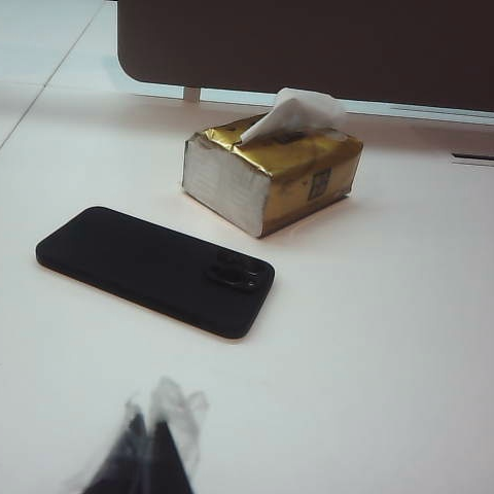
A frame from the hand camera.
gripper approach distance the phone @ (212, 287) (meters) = 0.196
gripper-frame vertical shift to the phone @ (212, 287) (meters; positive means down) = 0.096
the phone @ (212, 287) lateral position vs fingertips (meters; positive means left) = -0.020
